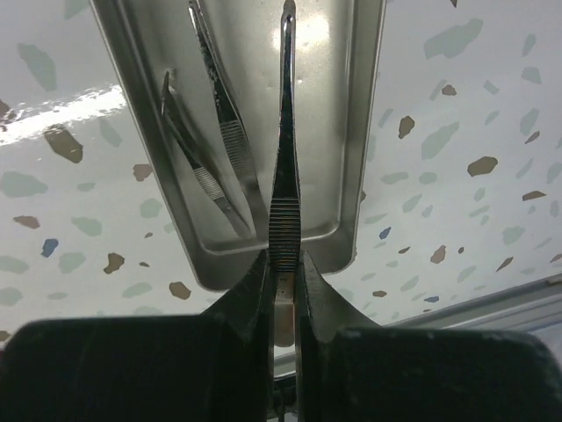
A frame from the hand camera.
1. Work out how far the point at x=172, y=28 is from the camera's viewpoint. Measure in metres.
Approximately 0.129 metres.
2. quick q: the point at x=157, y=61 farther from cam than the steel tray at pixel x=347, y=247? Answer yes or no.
no
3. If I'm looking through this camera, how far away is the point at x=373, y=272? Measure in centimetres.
Maybe 26.1 centimetres.
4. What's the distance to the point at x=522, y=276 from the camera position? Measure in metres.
Estimated at 0.309 metres.
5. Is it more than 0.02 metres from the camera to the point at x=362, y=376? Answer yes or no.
yes
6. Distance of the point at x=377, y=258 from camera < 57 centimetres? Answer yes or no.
yes
